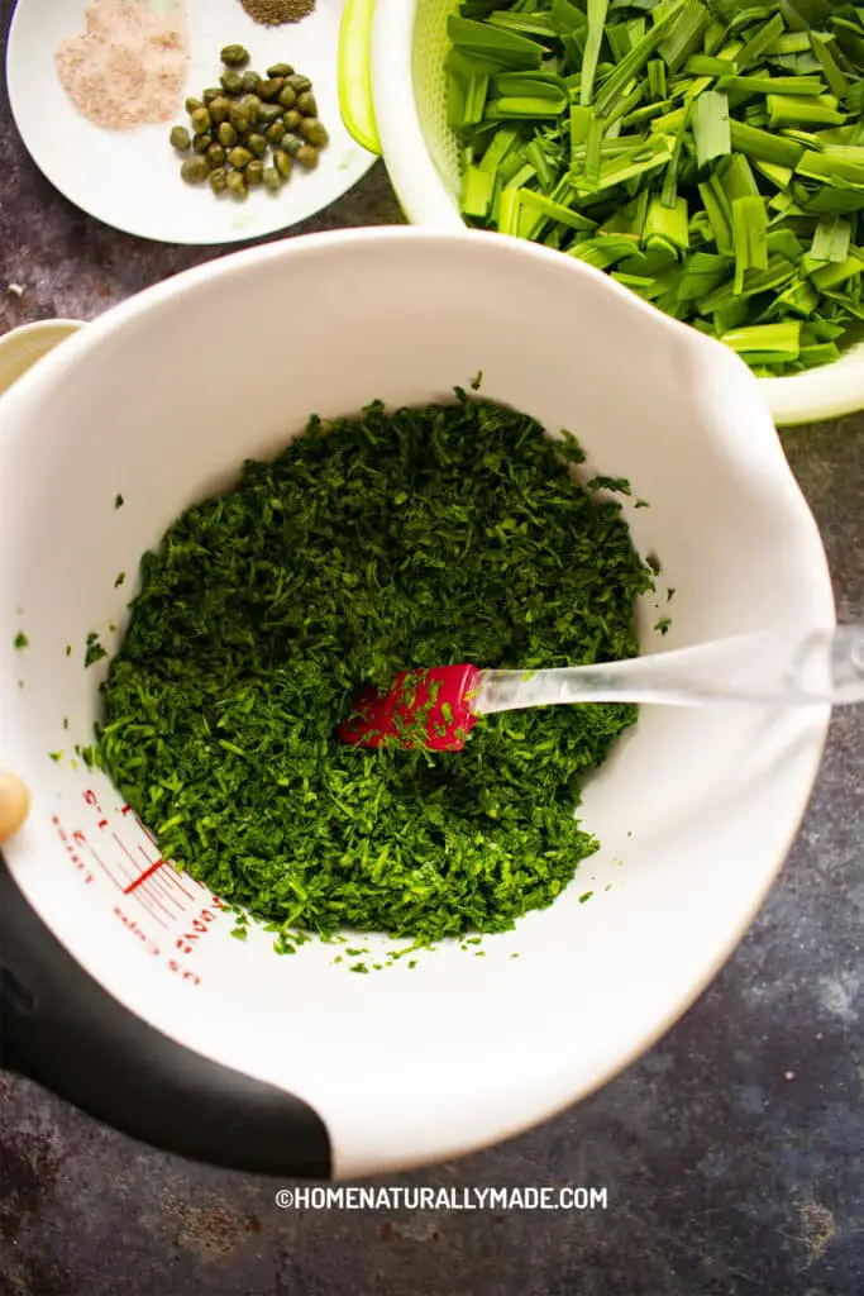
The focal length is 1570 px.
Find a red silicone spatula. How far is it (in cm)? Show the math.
Position in the image: (418, 709)
Edges: (339, 730), (476, 691)
Size in the image = √((476 - 339)² + (730 - 691)²) = 142 px
Physical size ≈ 5.0 cm
Depth = focal length × physical size / size in the image = 1570 × 5.0 / 142 = 55.3 cm
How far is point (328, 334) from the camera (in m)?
0.522
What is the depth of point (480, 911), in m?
0.545
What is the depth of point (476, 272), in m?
0.499
